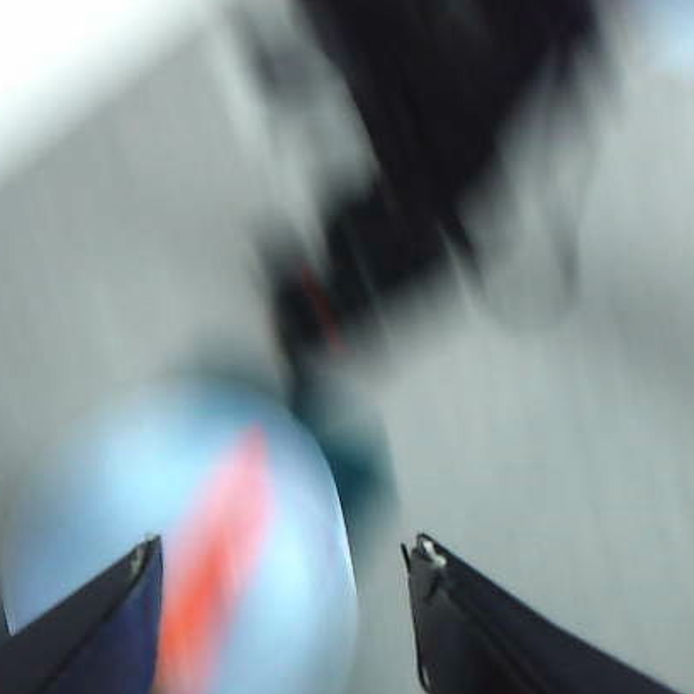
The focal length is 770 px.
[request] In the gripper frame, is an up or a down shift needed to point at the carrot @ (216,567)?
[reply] The gripper should go down.
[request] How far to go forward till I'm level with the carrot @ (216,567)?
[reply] 29.3 cm from the fingertips.
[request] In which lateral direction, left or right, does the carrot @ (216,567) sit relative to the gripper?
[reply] Left, judging by the image.
